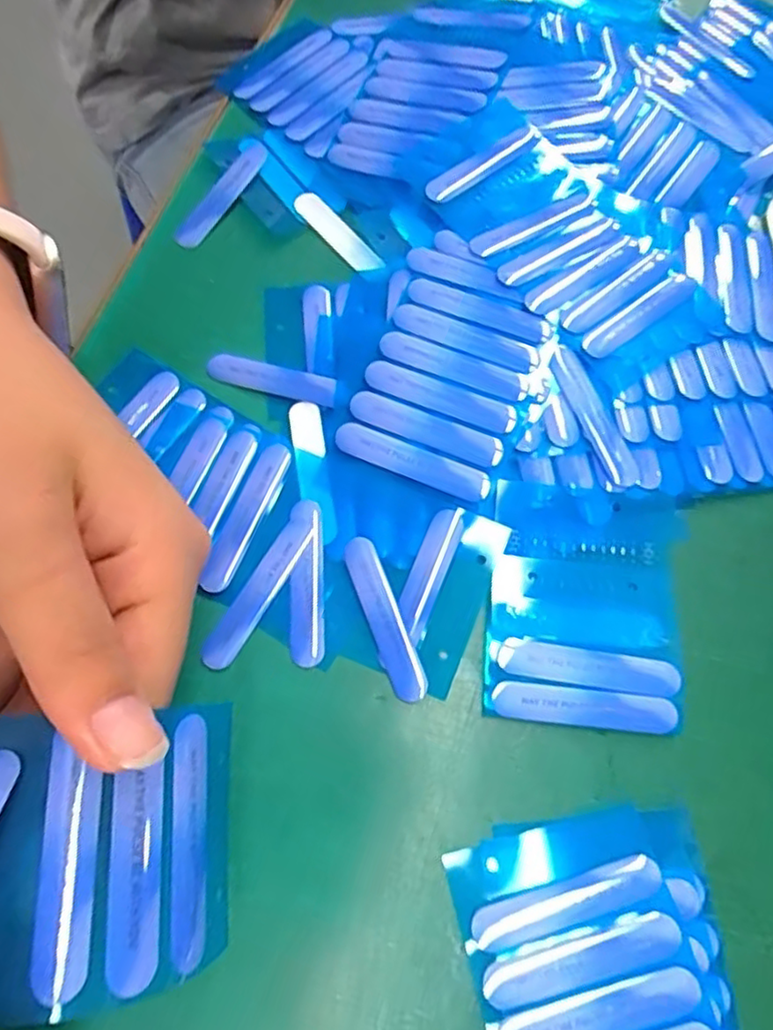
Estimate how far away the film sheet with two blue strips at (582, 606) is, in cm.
20.0
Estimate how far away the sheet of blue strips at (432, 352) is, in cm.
22.3
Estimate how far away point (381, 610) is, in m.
0.197
